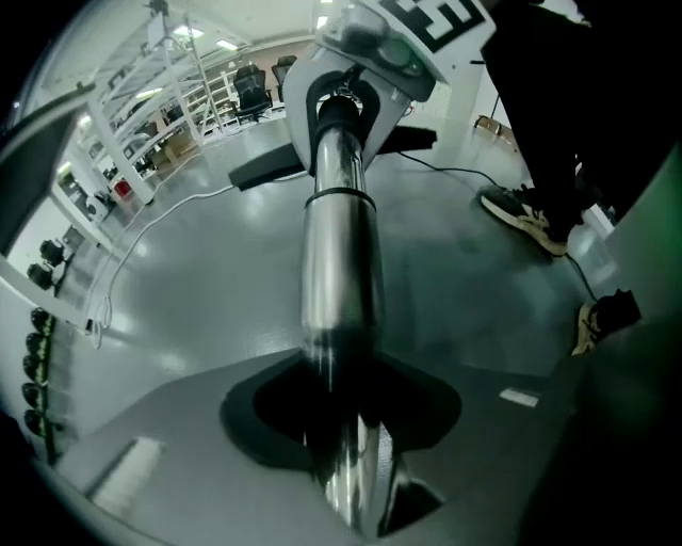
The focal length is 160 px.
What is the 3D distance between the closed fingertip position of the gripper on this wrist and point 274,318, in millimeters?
143

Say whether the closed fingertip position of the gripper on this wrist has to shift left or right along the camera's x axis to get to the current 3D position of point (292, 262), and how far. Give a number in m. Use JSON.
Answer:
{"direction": "left", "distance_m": 0.085}

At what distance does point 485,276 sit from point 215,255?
20.21 inches

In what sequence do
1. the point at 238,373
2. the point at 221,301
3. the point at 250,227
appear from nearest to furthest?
the point at 238,373 < the point at 221,301 < the point at 250,227

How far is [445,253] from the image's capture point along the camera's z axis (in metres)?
0.258

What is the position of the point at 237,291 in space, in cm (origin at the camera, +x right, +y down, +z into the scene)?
(-16.6, 3.6, 23.4)

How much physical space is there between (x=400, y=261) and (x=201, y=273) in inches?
14.39

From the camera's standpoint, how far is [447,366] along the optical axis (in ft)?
0.554

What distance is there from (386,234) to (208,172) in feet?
2.677

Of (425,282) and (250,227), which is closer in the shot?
(425,282)

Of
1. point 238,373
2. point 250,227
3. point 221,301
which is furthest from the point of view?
point 250,227

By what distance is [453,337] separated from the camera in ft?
0.613

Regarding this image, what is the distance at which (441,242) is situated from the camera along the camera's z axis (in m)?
0.270

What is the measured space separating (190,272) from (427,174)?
0.652 m

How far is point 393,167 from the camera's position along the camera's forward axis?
419mm

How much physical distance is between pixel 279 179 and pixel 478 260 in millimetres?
514

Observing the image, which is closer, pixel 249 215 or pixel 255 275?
pixel 255 275

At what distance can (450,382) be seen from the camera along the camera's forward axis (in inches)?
6.21

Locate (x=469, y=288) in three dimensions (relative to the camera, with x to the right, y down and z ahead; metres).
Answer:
(0.213, 0.031, 0.221)

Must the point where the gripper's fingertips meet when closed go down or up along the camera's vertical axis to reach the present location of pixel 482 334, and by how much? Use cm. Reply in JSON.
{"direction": "down", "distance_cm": 4.3}

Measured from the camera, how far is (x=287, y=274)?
0.247 metres

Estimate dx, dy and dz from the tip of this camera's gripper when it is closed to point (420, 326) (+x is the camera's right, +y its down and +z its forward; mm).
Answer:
(102, 25, 89)

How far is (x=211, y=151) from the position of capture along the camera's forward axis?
764mm

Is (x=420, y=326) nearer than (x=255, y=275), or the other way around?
(x=420, y=326)

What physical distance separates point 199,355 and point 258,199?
13.95 inches

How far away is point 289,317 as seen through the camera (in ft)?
0.694

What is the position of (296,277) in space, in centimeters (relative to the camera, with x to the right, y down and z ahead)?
(-6.6, 1.3, 24.3)
